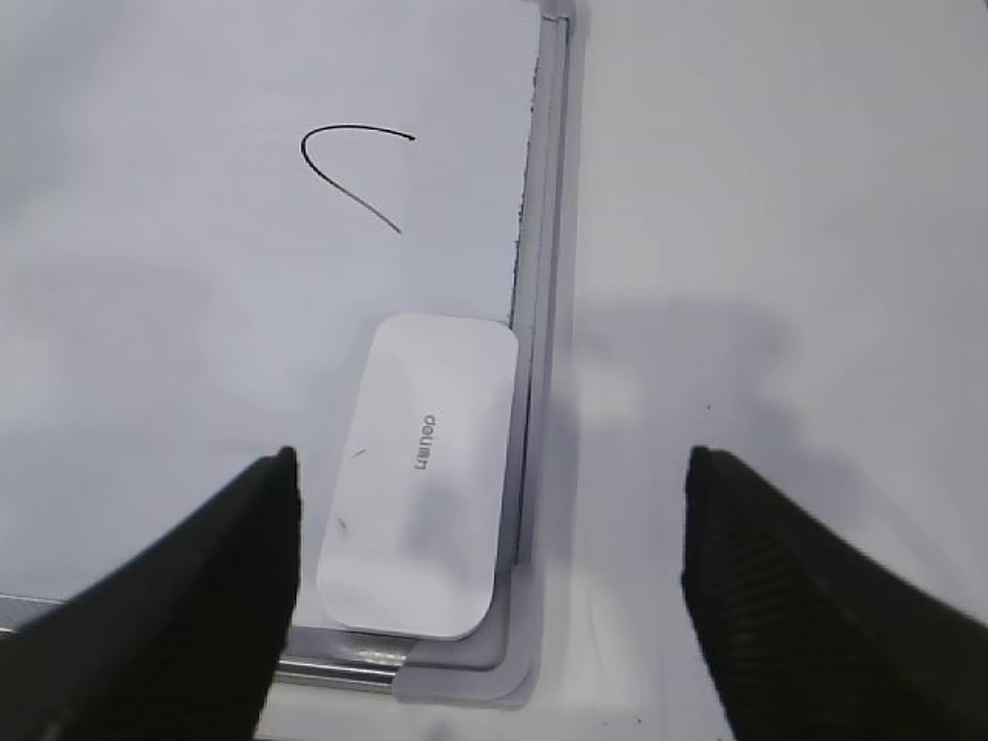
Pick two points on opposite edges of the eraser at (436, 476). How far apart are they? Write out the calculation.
Actual size ≈ 6.0 cm
Opposite edges: (340, 466), (503, 484)
Apparent size = √((503 - 340)² + (484 - 466)²) = 164 px
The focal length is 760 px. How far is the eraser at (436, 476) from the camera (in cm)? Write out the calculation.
Depth = focal length · actual size / apparent size = 760 · 6.0 / 164 = 27.8 cm
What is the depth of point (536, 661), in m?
0.282
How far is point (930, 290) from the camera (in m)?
0.378
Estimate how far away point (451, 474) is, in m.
0.276
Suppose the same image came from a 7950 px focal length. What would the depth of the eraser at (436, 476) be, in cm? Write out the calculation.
Depth = focal length · actual size / apparent size = 7950 · 6.0 / 164 = 290.9 cm
